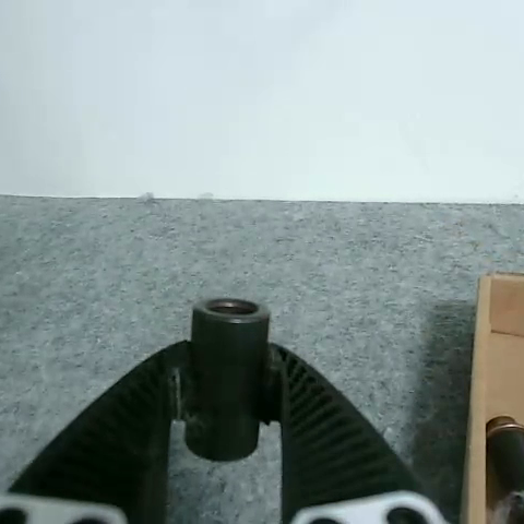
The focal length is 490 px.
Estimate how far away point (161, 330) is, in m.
0.325
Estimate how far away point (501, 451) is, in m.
0.210
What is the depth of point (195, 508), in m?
0.221
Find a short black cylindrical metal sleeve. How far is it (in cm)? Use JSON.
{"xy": [230, 326], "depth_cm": 11.7}
